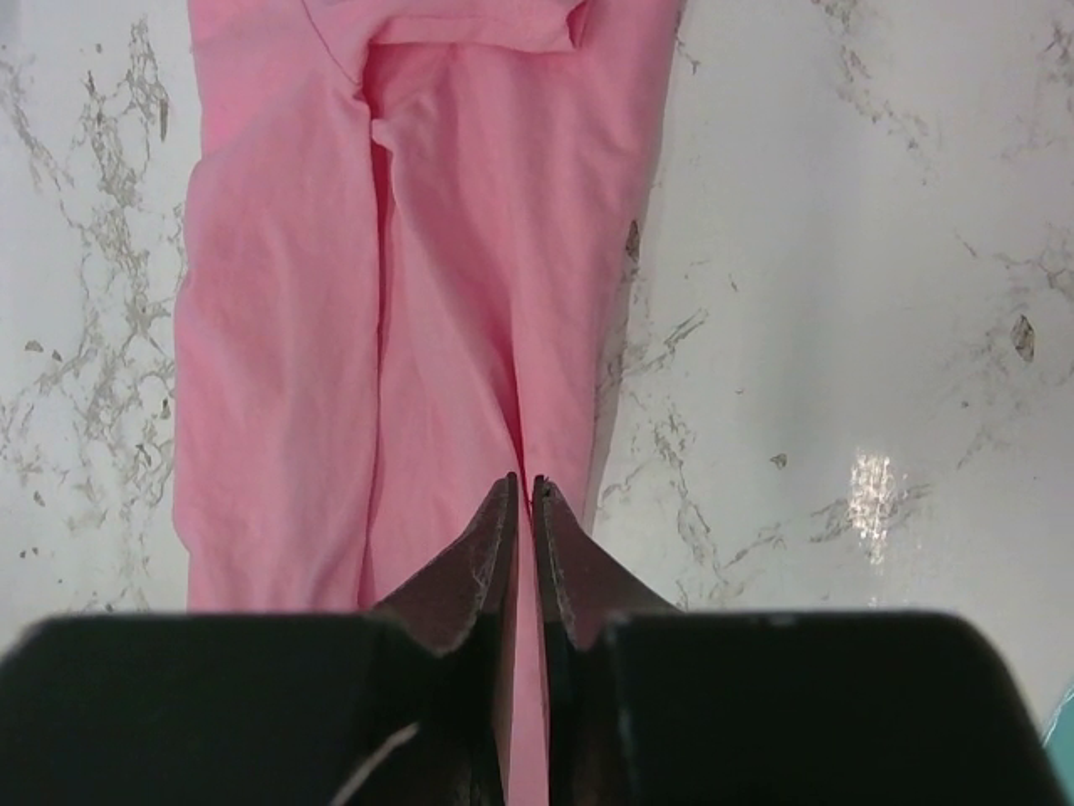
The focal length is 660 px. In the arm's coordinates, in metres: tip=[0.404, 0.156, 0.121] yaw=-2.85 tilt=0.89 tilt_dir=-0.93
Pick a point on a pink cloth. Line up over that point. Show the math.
Pink cloth: at (420, 177)
Going straight down, the gripper lands at: (638, 447)
Error right in the picture ≈ -0.085 m
Error up in the picture ≈ 0.106 m
Picture right, in the arm's axes = (cos(yaw), sin(yaw)) = (cos(-2.85), sin(-2.85)) = (-0.958, -0.287)
Picture up, in the arm's axes = (-sin(yaw), cos(yaw)) = (0.287, -0.958)
Move = error right * picture right + error up * picture up = -0.085 * (-0.958, -0.287) + 0.106 * (0.287, -0.958) = (0.112, -0.077) m
Target = tip + move = (0.404, 0.156) + (0.112, -0.077) = (0.516, 0.079) m
Length of the move = sqrt(0.112^2 + (-0.077)^2) = 0.136 m
Lined up before the move (within 0.02 m)? 0.136 >= 0.02, so no
